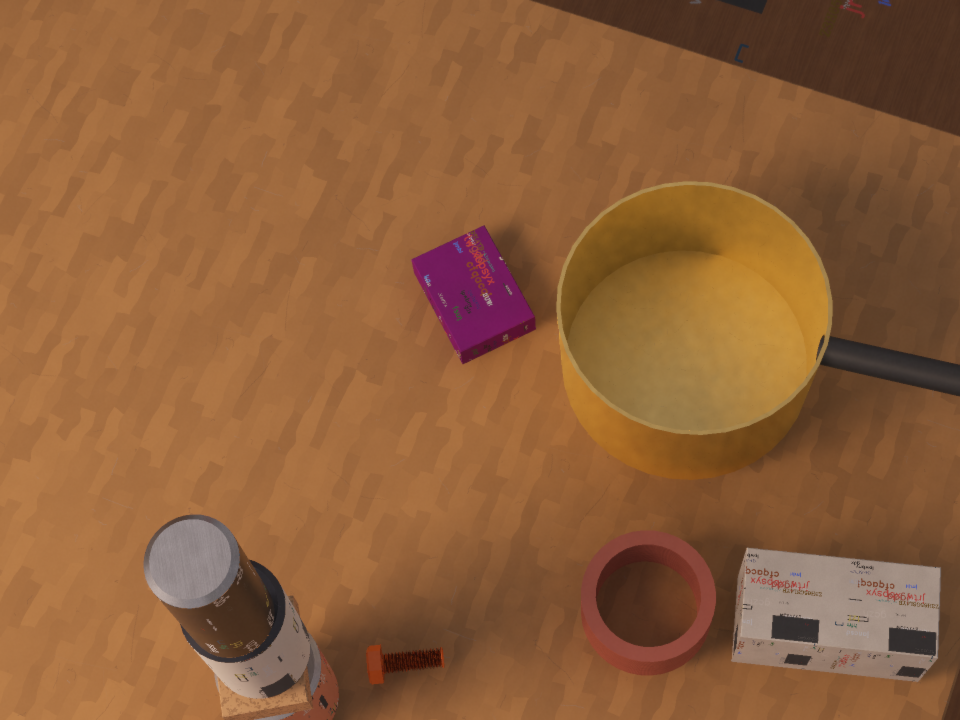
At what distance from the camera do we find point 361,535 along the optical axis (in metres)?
1.426

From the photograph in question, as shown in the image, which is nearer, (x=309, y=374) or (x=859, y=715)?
(x=859, y=715)

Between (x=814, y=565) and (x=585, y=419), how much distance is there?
0.699ft

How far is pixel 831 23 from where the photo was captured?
101.44 inches

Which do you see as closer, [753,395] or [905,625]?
[905,625]

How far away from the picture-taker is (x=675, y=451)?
136.3 cm

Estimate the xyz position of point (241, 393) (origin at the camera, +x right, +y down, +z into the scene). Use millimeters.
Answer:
(-188, 26, 1473)

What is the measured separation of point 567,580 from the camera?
140.6 centimetres

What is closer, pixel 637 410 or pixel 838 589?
pixel 838 589

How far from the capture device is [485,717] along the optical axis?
1372 mm

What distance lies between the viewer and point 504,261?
4.834ft

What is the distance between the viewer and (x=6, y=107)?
62.12 inches

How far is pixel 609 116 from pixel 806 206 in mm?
179

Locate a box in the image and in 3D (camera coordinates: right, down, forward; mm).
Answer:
(473, 294), at (-5, -51, 1464)

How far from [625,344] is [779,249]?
14.2 cm

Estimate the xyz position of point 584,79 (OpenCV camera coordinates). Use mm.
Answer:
(87, -234, 1560)

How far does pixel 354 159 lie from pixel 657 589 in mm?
437

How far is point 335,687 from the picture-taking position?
1360mm
